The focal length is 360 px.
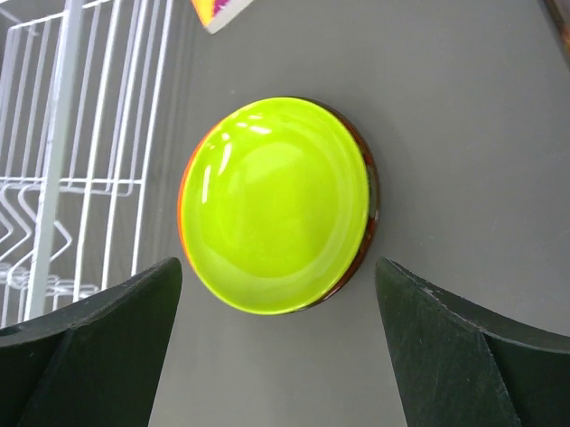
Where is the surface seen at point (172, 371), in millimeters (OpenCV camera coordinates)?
(-97, 137, 303)

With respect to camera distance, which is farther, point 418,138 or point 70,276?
point 70,276

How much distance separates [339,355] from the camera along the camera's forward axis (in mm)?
243

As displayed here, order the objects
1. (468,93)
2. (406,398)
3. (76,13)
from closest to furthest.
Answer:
(406,398), (468,93), (76,13)

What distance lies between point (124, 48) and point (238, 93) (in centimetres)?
16.6

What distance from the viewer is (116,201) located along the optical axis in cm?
35.7

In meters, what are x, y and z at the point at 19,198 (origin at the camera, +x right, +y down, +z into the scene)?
(-0.328, -0.019, 0.433)

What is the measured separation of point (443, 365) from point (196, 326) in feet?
0.809

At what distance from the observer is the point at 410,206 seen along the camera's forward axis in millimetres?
233

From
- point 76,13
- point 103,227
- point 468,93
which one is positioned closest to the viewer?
point 468,93

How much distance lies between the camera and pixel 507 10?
0.221 metres

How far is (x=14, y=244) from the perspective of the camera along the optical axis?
16.90 inches

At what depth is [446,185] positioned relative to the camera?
8.85 inches

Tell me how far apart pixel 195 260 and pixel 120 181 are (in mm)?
148

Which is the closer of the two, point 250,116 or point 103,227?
point 250,116

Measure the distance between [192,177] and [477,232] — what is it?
206 millimetres

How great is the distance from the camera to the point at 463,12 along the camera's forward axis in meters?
0.232

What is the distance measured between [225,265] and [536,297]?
0.654 ft

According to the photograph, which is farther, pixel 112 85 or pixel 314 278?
pixel 112 85

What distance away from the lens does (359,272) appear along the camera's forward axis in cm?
24.3

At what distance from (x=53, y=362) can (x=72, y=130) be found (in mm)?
407

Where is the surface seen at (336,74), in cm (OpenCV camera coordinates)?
(3.9, -10.5, 26.7)

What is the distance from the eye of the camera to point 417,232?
0.229 m
